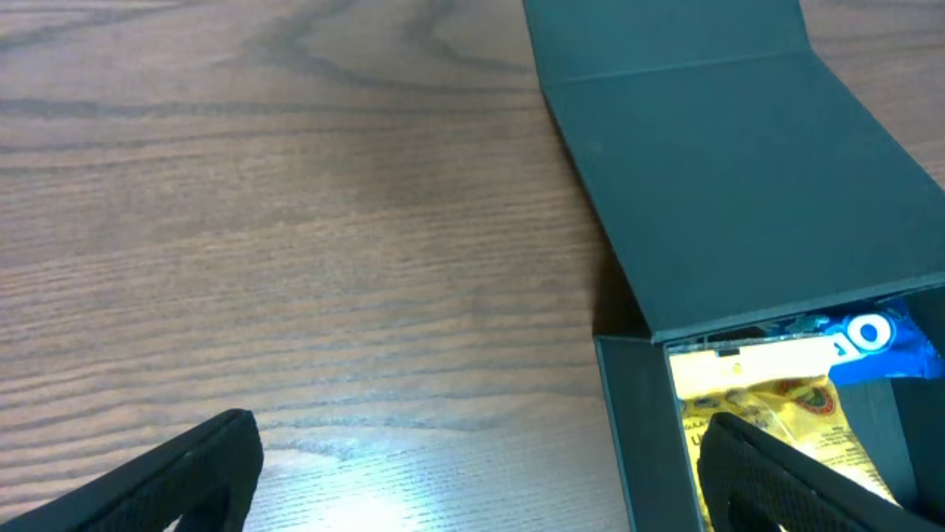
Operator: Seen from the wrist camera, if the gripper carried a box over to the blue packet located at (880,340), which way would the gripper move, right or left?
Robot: right
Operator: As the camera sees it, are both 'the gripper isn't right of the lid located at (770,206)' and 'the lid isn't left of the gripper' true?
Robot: yes
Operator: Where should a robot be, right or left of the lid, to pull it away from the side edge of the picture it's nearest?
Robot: left
